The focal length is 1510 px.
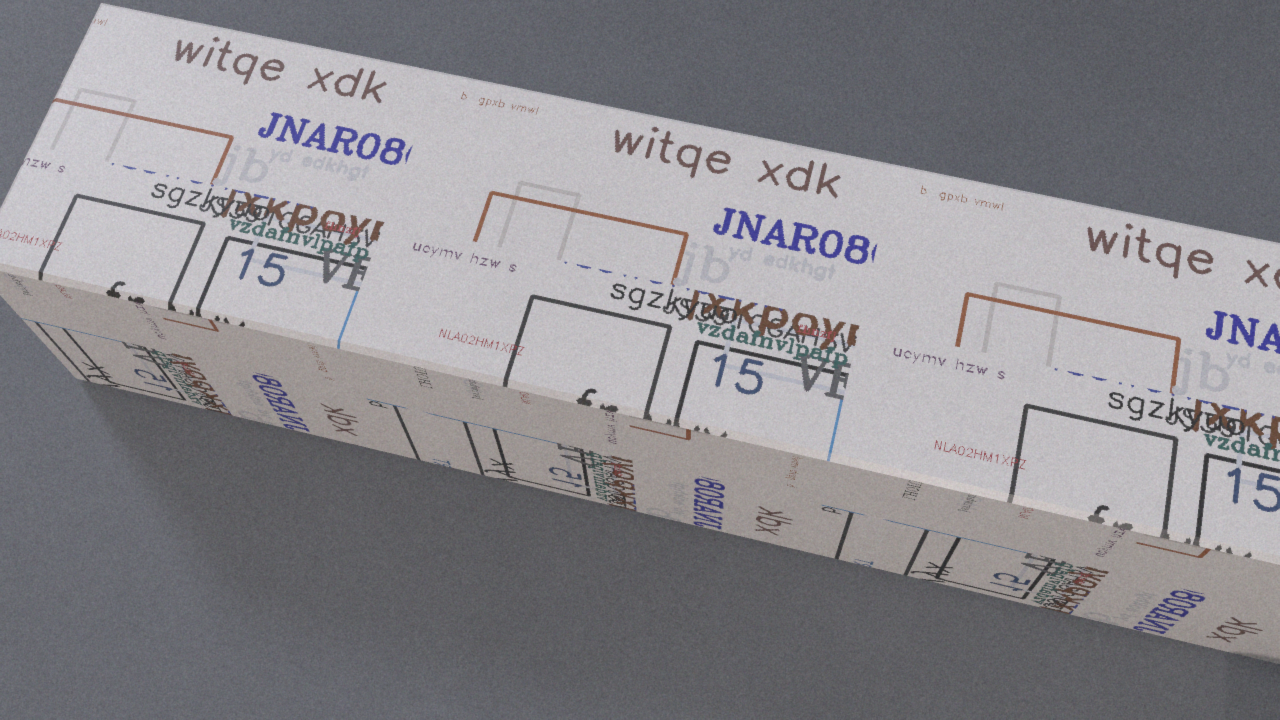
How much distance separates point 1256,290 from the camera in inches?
7.46

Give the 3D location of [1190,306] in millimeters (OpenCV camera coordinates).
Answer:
(69, -7, 189)

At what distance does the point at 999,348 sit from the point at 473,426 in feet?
0.229

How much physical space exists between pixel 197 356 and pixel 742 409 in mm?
76

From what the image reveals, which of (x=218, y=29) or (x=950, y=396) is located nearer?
(x=950, y=396)

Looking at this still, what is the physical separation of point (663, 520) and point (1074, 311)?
0.066 m

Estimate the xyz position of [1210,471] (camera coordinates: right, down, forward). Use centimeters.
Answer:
(6.8, 1.3, 18.0)

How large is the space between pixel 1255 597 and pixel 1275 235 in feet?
0.239

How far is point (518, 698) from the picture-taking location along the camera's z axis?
20.9cm

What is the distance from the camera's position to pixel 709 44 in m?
0.253

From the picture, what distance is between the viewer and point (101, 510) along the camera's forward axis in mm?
222

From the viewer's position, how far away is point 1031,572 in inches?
7.87

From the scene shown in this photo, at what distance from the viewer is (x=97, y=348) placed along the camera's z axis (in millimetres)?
214

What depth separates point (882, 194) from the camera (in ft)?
0.645

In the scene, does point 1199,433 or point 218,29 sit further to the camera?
point 218,29

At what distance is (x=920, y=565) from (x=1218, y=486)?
0.044 metres

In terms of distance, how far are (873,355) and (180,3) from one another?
0.143 m

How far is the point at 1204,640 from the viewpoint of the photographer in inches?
8.14

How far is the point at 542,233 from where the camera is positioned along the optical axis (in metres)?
0.195

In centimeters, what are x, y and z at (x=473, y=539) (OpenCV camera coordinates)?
(-2.4, 2.6, 21.9)
